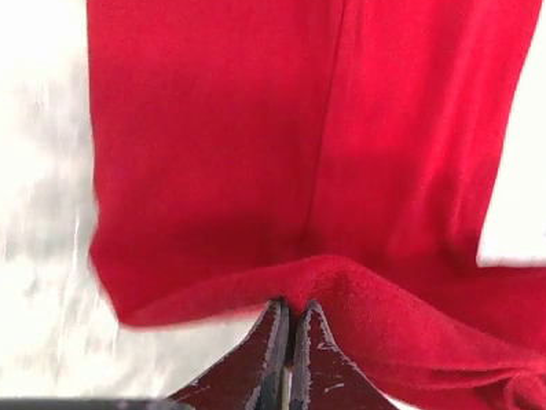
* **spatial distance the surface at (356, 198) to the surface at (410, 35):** 0.09 m
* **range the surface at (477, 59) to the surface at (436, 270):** 0.12 m
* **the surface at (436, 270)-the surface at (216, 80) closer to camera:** the surface at (216, 80)
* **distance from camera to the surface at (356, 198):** 0.29 m
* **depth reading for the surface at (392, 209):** 0.30 m
